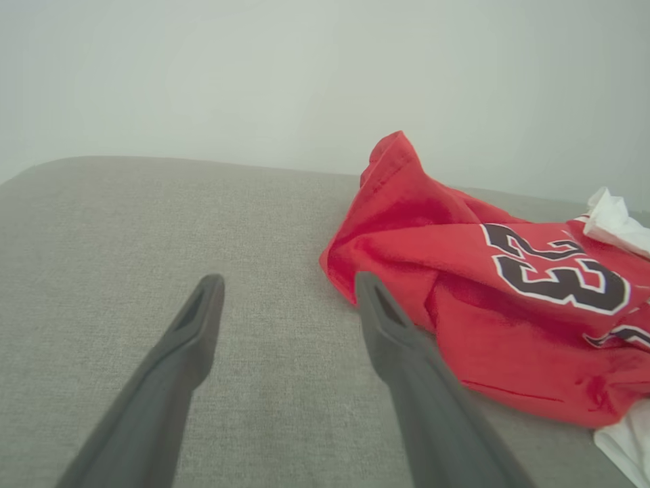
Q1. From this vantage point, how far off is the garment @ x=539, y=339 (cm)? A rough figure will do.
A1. The garment @ x=539, y=339 is at a depth of 22cm.

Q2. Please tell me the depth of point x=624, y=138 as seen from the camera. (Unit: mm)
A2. In camera coordinates, point x=624, y=138 has a depth of 670mm.

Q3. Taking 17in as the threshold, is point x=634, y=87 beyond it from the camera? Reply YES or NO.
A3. YES

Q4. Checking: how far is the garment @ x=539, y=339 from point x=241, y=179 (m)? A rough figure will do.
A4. The estimated distance from point x=241, y=179 to the garment @ x=539, y=339 is 0.32m.

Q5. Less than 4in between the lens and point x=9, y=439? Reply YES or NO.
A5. NO

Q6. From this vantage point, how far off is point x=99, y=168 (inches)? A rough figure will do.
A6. The range from the camera to point x=99, y=168 is 14in.

